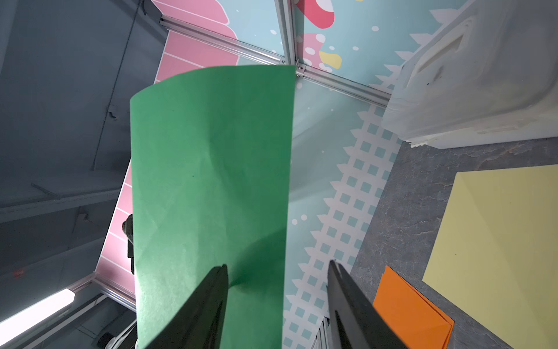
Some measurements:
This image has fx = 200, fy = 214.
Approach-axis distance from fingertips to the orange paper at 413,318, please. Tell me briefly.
12.9 centimeters forward.
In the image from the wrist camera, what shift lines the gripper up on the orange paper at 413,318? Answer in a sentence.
The move is 23.4 centimeters right and 27.0 centimeters down.
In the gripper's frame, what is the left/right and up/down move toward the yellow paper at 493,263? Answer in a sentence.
To line the gripper up with the yellow paper at 493,263 in its own frame, it should move 27.5 centimeters right and 12.2 centimeters down.
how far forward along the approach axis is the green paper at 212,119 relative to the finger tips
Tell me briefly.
3.5 centimeters in the pointing direction.
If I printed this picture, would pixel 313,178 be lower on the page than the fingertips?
No.
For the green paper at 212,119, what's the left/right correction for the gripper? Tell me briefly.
Close to 3.2 centimeters left.
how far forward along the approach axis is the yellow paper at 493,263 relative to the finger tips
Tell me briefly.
11.0 centimeters along the approach axis.
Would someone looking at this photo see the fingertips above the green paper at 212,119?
No.
